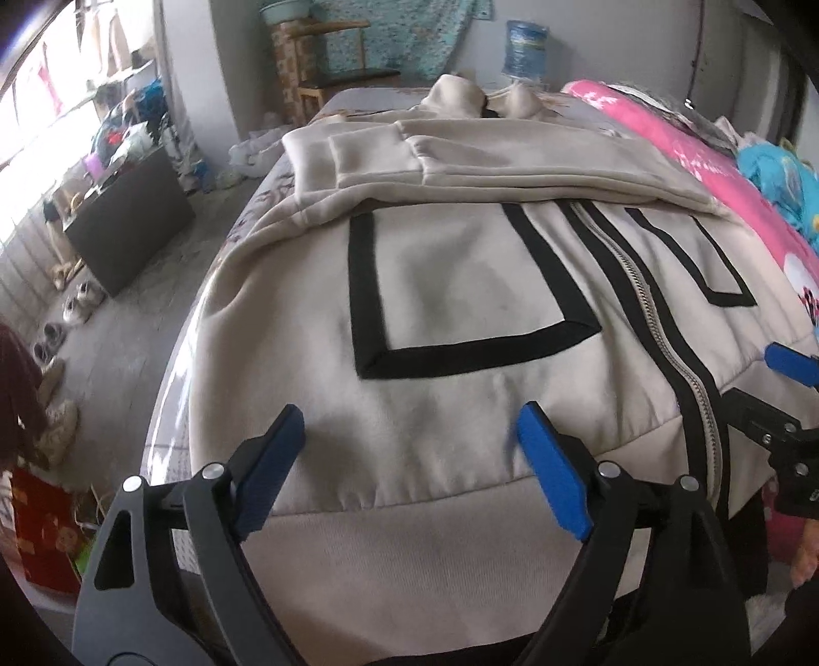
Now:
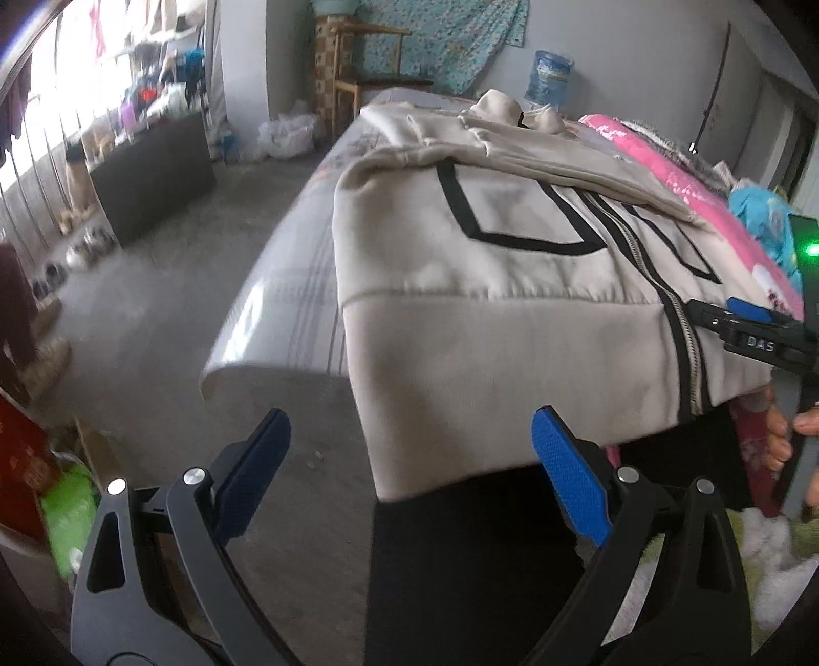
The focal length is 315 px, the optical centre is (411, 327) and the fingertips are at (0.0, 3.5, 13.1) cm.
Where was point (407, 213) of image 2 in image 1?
[290, 331]
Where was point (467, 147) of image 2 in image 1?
[393, 177]
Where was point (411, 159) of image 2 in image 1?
[311, 219]
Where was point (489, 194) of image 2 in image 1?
[414, 260]
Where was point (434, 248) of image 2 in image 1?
[313, 400]
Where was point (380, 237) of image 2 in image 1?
[239, 406]
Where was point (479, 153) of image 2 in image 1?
[410, 182]
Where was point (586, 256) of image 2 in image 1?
[564, 355]
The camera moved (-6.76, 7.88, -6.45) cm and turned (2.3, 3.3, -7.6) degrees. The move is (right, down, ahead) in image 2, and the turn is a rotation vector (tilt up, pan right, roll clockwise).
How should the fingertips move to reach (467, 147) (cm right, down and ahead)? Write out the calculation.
In image 1: (393, 177)
Lens distortion: too large to triangulate
Depth by eye ≈ 27.6 cm
Right of the camera ≈ 5.6 cm
Down from the camera ≈ -18.0 cm
From the fingertips = (right, down, depth) - fingertips = (5.6, -18.0, 27.6) - (0.0, 3.5, 13.1) = (5.6, -21.5, 14.5) cm
Is that point where the fingertips would close? no
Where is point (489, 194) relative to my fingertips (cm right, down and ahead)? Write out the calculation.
In image 1: (414, 260)
Lens distortion: too large to triangulate
Depth by eye ≈ 24.2 cm
Right of the camera ≈ 6.6 cm
Down from the camera ≈ -11.2 cm
From the fingertips = (right, down, depth) - fingertips = (6.6, -11.2, 24.2) - (0.0, 3.5, 13.1) = (6.6, -14.7, 11.1) cm
Is that point where the fingertips would close? no
